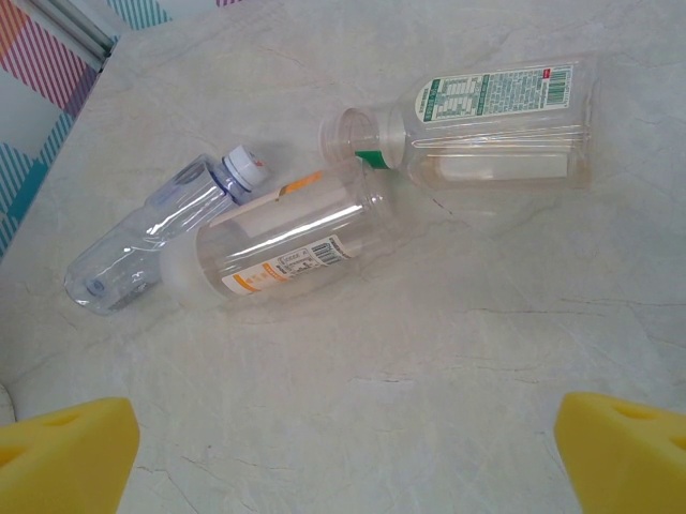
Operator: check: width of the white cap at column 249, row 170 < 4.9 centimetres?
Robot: Yes.
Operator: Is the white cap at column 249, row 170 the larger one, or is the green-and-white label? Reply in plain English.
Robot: The green-and-white label is physically larger.
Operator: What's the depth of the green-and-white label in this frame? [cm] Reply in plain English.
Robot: It's about 21.0 centimetres away.
